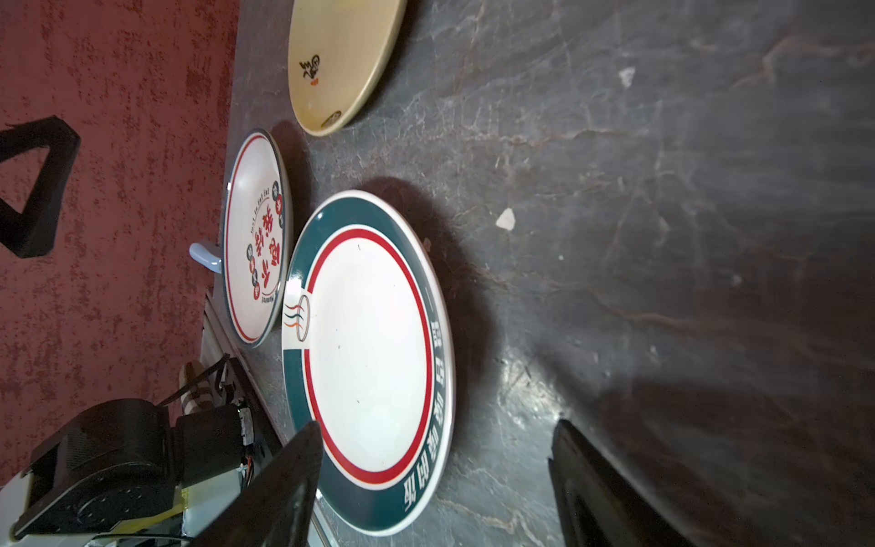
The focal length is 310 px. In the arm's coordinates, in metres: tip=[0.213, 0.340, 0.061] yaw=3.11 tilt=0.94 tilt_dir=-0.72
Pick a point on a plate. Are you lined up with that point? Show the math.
Plate: at (369, 369)
Spot straight below the gripper: (512, 401)
Offset right in the image ≈ -0.097 m
Offset up in the image ≈ -0.003 m
Image right, in the arm's axes = (cos(yaw), sin(yaw)) = (cos(3.11), sin(3.11)) = (-1.000, 0.032)
Image up, in the arm's axes = (-sin(yaw), cos(yaw)) = (-0.032, -1.000)
Move = offset right * image right + offset up * image up = -0.097 * (-1.000, 0.032) + (-0.003) * (-0.032, -1.000) = (0.097, 0.000) m
Target = tip + move = (0.213, 0.340) + (0.097, 0.000) = (0.310, 0.340) m
Distance to move = sqrt(0.097^2 + 0.000^2) = 0.097 m
Lined up (within 0.02 m)? 0.097 >= 0.02, so no
